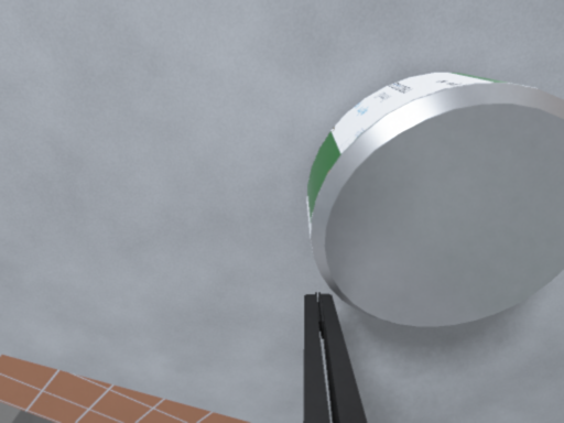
What is the depth value of the can at column 441, row 199?
(A) 124 millimetres
(B) 268 millimetres
(C) 84 millimetres
(D) 183 millimetres
Answer: C
What is the depth value of point column 152, row 248?
(A) 225 millimetres
(B) 86 millimetres
(C) 53 millimetres
(D) 139 millimetres
Answer: D
Find the depth of point column 1, row 207.
(A) 193 millimetres
(B) 89 millimetres
(C) 131 millimetres
Answer: C
